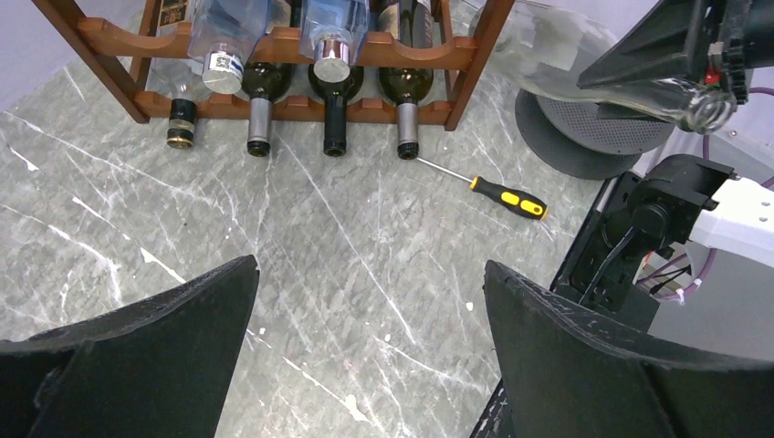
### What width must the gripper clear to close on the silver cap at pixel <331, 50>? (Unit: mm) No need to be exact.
Around 31 millimeters, I'd say.

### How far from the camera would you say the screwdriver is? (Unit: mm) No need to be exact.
About 506 millimeters.

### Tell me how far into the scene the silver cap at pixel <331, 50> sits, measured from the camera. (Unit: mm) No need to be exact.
Roughly 364 millimeters from the viewpoint.

